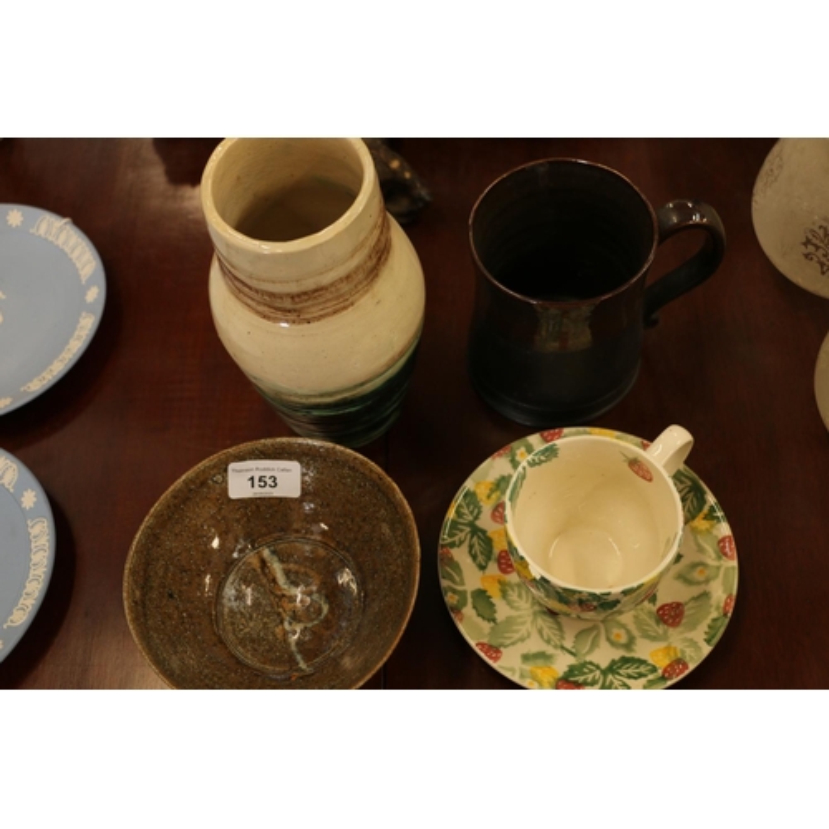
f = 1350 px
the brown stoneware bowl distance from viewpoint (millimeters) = 677
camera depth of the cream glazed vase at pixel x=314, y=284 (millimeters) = 587
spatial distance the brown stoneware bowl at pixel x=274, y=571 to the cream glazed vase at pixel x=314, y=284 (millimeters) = 164
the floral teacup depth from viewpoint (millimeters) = 657
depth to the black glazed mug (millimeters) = 705
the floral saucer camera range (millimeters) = 634
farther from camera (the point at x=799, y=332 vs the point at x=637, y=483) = point at x=799, y=332
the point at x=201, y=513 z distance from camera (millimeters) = 659
